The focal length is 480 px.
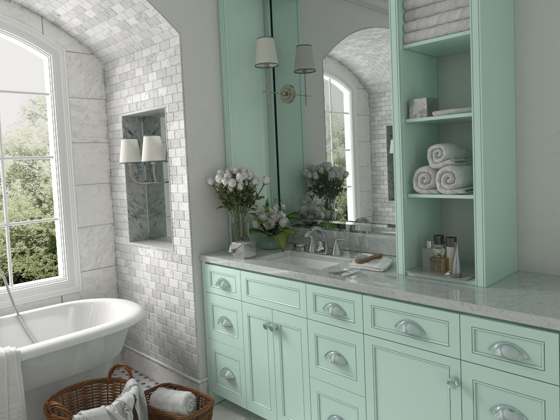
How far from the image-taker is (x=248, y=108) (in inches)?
151

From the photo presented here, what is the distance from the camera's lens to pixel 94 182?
14.0ft

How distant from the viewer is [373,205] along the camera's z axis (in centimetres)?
334

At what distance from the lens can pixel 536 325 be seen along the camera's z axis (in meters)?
1.96

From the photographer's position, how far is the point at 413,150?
276 centimetres

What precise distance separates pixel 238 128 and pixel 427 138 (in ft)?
4.97

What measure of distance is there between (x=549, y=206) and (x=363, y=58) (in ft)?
4.93

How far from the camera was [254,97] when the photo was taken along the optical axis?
3.89 metres

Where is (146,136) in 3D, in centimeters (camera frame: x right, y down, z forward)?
(-102, -41, 370)

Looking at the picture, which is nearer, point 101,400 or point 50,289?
point 101,400

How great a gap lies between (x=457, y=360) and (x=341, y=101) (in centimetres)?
192

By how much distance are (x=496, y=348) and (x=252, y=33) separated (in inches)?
113

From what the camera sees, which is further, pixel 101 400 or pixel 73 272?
pixel 73 272

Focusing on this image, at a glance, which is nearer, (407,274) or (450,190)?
(450,190)

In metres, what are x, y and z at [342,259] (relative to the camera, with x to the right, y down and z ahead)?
(0.42, 0.47, 3.27)

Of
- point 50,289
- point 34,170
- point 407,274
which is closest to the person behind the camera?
point 407,274

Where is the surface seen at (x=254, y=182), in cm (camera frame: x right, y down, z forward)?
(-18, -5, 346)

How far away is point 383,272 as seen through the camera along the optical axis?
9.16 ft

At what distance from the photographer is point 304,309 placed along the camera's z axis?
2.88 metres

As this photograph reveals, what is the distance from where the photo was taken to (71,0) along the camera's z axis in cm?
357

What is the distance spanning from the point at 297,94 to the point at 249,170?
73cm

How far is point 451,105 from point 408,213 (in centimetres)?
73

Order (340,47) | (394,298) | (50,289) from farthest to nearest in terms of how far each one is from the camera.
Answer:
(50,289)
(340,47)
(394,298)
